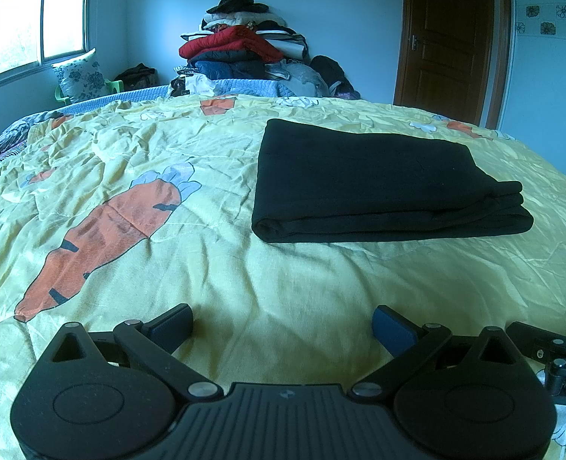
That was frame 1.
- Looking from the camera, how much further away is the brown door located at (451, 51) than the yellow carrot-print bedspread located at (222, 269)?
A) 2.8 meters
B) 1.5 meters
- B
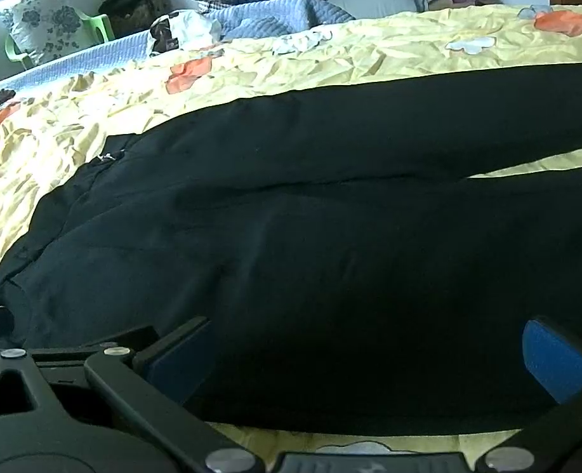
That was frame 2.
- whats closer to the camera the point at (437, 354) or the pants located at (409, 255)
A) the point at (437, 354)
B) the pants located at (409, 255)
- A
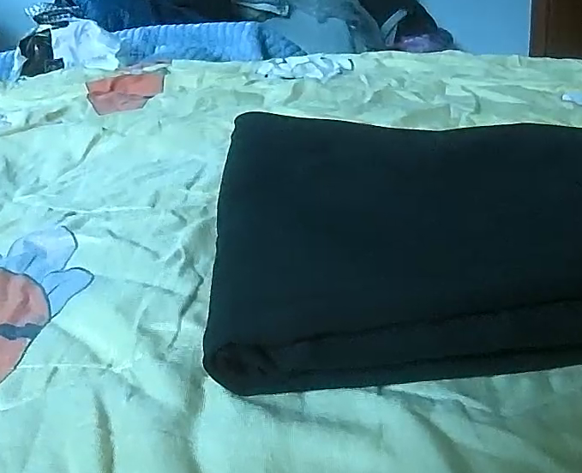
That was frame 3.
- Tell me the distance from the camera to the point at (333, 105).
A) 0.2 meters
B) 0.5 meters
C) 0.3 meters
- B
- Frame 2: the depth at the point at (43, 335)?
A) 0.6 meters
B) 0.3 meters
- B
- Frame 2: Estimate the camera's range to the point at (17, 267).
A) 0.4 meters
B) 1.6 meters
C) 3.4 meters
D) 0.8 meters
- A
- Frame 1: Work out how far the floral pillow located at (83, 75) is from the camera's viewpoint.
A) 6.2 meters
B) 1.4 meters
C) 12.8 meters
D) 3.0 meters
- B
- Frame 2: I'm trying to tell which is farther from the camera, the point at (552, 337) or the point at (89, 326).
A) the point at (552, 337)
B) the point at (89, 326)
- B
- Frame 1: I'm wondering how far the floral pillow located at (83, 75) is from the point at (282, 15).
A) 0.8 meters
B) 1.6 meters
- B
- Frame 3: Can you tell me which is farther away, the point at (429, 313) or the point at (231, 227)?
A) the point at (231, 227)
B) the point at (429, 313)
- A
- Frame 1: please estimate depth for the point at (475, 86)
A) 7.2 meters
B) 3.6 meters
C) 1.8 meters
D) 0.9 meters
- C
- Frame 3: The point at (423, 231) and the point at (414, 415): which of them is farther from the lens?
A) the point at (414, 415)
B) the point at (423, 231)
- B
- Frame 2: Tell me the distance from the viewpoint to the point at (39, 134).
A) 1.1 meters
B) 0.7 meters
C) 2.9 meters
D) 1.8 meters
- B
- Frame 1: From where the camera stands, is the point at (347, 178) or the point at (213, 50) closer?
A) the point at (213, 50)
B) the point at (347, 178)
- B
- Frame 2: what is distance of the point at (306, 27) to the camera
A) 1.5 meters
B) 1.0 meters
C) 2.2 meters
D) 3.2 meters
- B
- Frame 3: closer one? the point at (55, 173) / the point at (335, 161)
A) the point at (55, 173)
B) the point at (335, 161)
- B
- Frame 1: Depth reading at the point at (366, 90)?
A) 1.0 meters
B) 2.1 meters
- B
